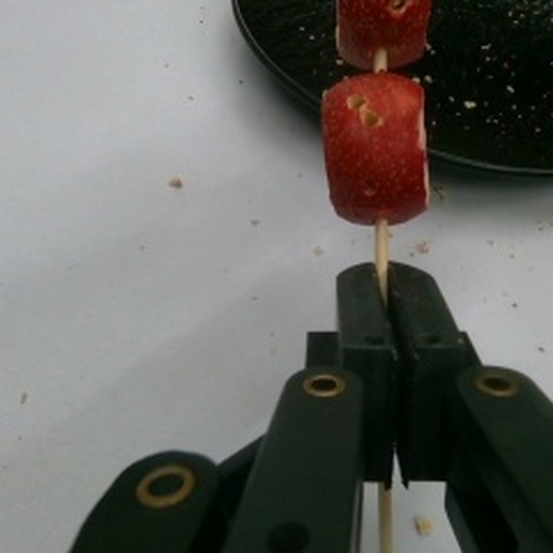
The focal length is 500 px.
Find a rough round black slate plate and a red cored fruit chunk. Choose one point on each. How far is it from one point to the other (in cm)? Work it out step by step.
Rough round black slate plate: pixel (551, 77), depth: about 23.0 cm
Red cored fruit chunk: pixel (374, 150), depth: about 8.8 cm
Difference in the image plane: about 11.8 cm
Depth difference = 23.0 - 8.8 = 14.2 cm
Straight-line distance = sqrt(difference in the image plane^2 + depth difference^2) = sqrt(11.8^2 + 14.2^2) = 18.5 cm
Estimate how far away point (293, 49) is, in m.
0.20
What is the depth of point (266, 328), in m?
0.15
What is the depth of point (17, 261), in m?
0.15
